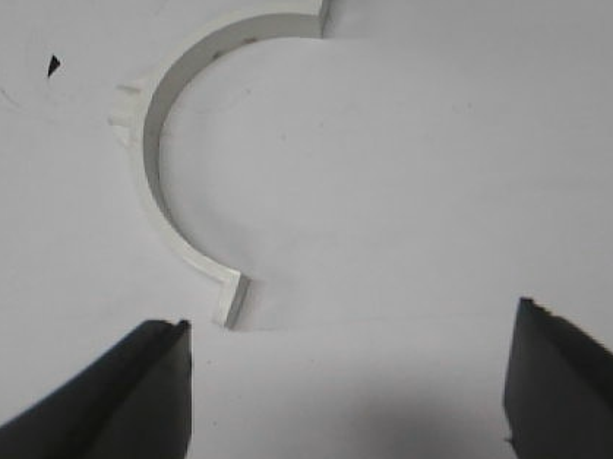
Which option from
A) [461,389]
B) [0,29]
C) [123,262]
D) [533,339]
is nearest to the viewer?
[533,339]

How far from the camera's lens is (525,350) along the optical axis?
4.59 inches

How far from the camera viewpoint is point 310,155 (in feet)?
0.987

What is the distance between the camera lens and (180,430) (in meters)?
0.115

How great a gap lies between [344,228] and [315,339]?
0.046 metres

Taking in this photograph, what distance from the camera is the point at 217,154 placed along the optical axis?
0.305 meters

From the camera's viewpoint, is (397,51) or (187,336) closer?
(187,336)

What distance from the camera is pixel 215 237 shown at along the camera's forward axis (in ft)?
0.970

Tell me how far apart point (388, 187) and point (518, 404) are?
0.181m

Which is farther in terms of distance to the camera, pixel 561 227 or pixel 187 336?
pixel 561 227

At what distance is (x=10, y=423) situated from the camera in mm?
87

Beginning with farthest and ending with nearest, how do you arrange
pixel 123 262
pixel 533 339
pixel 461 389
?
pixel 123 262, pixel 461 389, pixel 533 339

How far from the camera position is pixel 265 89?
310 mm

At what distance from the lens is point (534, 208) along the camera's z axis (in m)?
0.285

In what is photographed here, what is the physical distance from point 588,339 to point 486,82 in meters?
0.214

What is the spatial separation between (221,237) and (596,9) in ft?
0.621

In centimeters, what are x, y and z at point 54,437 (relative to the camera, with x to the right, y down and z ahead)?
(-2.7, 2.3, 8.1)

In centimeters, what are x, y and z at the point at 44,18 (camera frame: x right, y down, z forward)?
(-11.7, -9.5, 32.7)

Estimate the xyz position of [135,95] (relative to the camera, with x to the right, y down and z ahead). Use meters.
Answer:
(-0.074, -0.058, 0.313)

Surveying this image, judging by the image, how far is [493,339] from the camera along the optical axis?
0.900ft

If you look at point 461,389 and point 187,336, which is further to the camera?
point 461,389

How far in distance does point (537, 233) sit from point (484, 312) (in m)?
0.039

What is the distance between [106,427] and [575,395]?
60 millimetres
